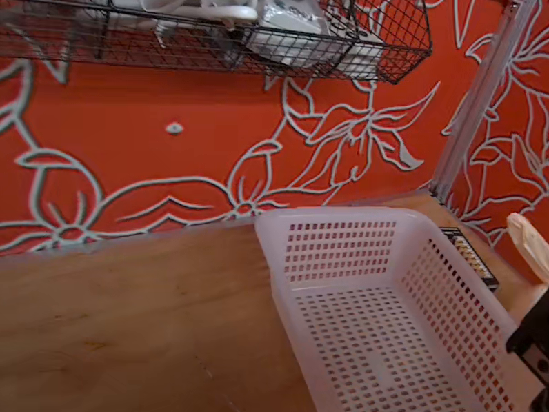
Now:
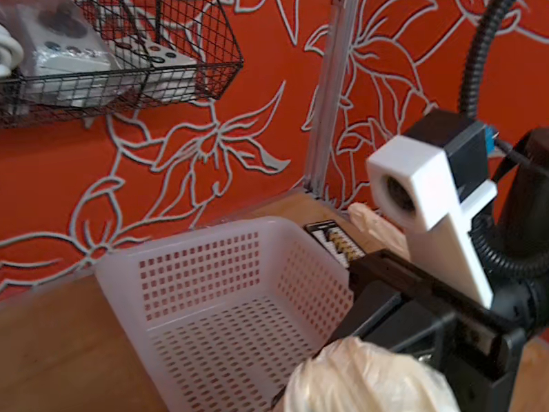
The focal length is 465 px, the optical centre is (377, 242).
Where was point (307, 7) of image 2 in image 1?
[479, 13]
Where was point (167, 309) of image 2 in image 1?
[302, 275]
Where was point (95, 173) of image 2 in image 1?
[261, 134]
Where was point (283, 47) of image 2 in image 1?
[448, 48]
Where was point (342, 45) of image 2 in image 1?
[502, 57]
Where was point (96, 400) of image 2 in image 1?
[231, 344]
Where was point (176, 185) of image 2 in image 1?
[322, 161]
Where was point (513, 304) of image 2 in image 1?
moved
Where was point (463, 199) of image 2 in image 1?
moved
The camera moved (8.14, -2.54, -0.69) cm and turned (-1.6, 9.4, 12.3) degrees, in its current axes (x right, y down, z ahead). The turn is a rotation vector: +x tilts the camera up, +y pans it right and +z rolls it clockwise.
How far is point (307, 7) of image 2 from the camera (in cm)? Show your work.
Same point in image 1: (479, 13)
Lens distortion: small, but non-square pixels can throw off triangulation
Estimated depth ≈ 81.3 cm
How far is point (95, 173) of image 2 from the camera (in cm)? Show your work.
Same point in image 1: (261, 134)
Lens distortion: small, but non-square pixels can throw off triangulation
Estimated depth ≈ 63.3 cm
